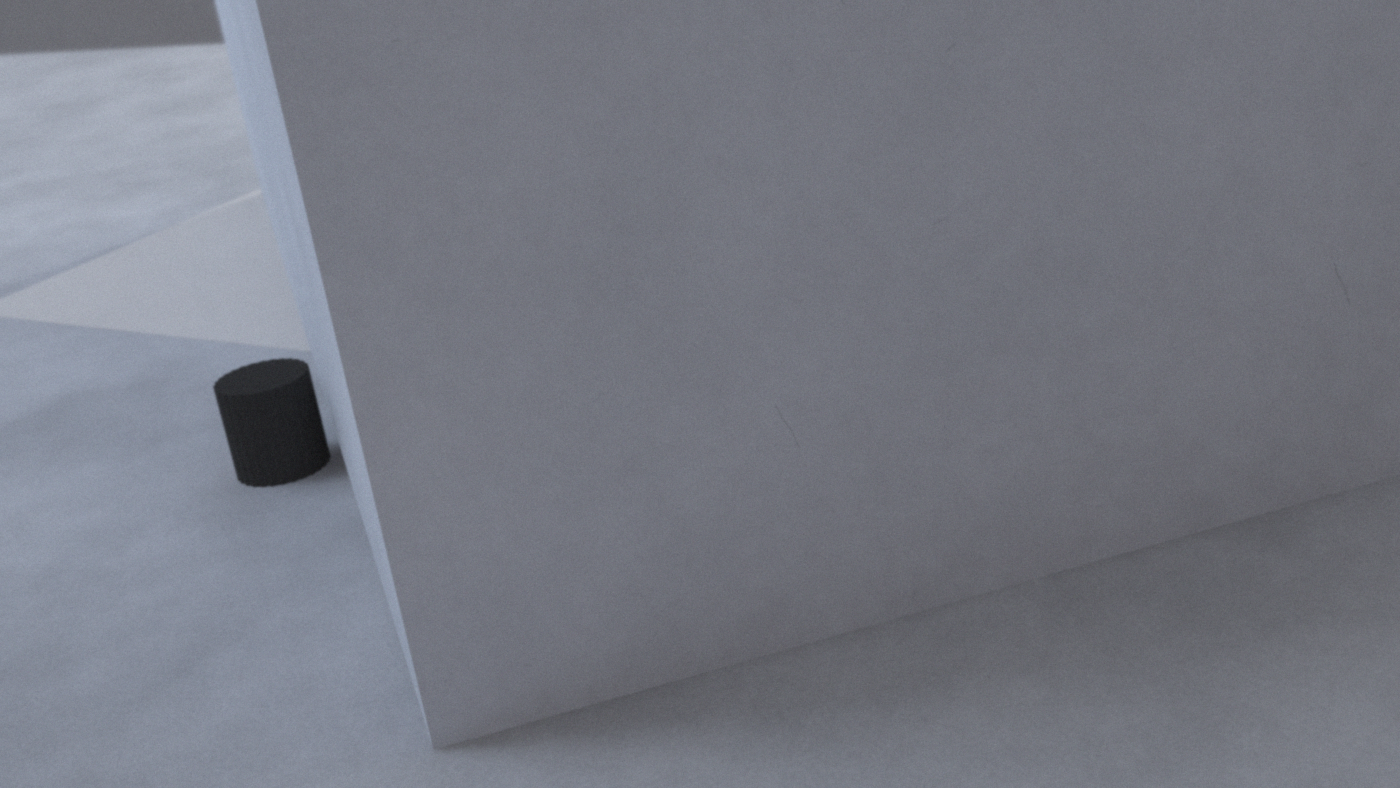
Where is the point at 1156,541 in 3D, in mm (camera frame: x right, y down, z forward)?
(80, 26, 325)

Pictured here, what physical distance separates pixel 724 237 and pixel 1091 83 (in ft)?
0.210

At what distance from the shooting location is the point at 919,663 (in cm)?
30.0

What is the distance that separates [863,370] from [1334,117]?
0.090 metres

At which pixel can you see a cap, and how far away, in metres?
(272, 422), 0.404 metres

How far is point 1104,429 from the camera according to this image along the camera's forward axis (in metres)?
0.314

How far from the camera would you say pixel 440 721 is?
29.6 cm

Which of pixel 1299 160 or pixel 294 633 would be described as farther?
pixel 294 633

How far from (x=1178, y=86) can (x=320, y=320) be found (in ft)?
0.496

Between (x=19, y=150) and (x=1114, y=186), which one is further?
(x=19, y=150)

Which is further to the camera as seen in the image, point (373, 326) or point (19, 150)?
point (19, 150)

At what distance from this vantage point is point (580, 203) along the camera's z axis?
0.902 feet

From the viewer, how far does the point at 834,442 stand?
11.82 inches

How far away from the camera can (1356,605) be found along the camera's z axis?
0.974 feet

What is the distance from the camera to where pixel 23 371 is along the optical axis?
0.511 meters

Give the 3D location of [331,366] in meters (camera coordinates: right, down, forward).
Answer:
(-0.066, -0.005, 0.330)

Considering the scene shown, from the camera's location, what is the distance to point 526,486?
287 mm
